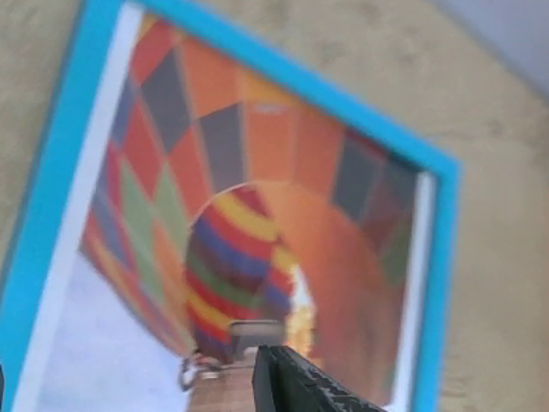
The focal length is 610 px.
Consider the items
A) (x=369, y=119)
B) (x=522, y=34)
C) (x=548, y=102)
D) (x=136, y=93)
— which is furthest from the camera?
(x=548, y=102)

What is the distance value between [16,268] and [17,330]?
32 mm

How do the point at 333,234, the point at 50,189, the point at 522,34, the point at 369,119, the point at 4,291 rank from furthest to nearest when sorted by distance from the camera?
the point at 522,34
the point at 369,119
the point at 333,234
the point at 50,189
the point at 4,291

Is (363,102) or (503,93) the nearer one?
(363,102)

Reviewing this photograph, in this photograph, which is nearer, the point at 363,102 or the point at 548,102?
the point at 363,102

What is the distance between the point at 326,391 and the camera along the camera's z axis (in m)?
0.110

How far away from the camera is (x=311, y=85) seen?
46.2 cm

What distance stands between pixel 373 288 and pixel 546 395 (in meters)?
0.251

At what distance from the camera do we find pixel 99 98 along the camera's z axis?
346mm

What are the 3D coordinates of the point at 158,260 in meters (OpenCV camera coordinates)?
(-0.070, 0.032, 0.355)

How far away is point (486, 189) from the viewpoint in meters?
0.597

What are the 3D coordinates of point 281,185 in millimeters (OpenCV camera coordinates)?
(2, -13, 427)

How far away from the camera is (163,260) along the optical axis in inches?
14.05

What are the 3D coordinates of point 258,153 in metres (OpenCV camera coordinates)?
(-0.013, -0.035, 0.419)

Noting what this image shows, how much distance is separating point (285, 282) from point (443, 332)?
0.164 m

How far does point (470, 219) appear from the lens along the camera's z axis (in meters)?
0.574

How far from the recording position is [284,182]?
0.429 metres

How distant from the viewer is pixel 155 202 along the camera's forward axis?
0.361 m

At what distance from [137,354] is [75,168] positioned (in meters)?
0.111

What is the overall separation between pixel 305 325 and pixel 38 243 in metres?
0.196

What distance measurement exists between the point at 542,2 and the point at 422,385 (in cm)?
36.2

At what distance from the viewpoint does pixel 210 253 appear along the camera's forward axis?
14.93 inches

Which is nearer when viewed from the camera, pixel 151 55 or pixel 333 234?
pixel 151 55
